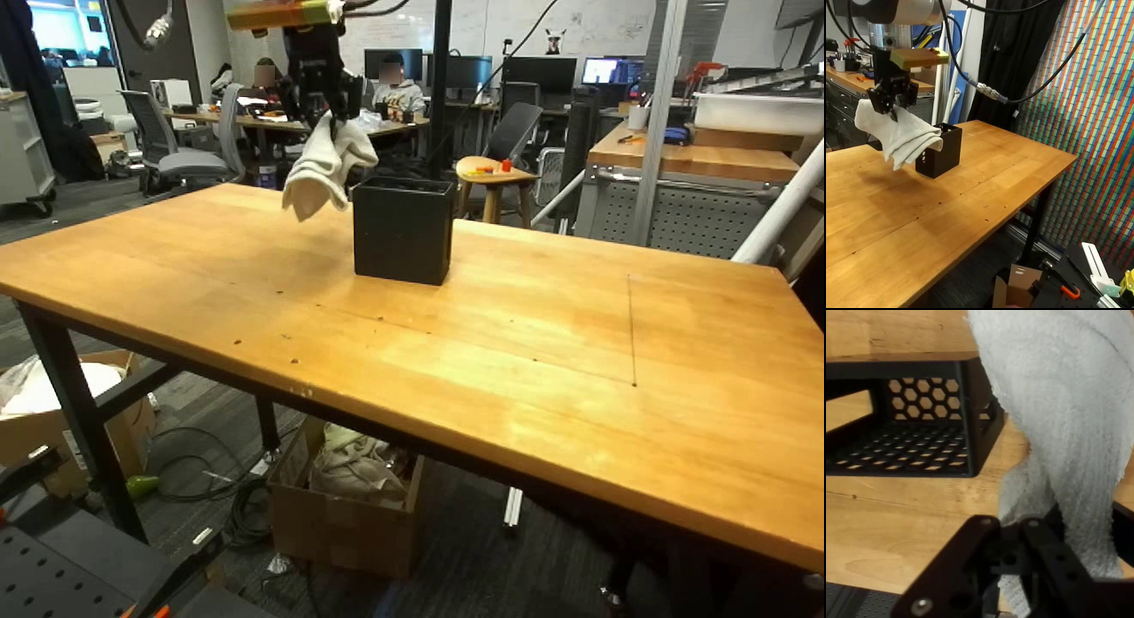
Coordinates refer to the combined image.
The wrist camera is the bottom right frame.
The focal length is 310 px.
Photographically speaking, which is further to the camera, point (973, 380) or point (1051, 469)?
point (973, 380)

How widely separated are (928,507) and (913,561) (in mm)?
90

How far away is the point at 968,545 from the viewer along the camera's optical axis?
108mm

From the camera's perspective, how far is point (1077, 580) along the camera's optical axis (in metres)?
0.083

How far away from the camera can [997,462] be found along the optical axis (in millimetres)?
362

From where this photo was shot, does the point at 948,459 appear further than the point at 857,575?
No

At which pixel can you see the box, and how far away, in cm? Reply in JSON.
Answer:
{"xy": [865, 369], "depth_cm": 20.7}

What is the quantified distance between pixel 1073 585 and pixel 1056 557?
0.015 m

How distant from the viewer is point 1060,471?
5.31 inches

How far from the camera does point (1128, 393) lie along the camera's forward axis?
13.4 cm

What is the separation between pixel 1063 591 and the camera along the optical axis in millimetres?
79

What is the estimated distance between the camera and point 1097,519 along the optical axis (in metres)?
0.135

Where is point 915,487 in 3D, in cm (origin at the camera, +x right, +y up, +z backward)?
(-7.6, -2.8, -39.6)

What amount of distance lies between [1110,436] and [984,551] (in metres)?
0.074

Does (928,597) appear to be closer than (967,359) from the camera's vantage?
Yes

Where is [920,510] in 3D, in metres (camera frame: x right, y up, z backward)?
(-0.074, -0.059, -0.408)

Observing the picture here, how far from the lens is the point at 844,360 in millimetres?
227

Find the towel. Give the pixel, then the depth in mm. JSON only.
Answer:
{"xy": [1070, 395], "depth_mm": 131}

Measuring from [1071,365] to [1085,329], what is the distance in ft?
0.053
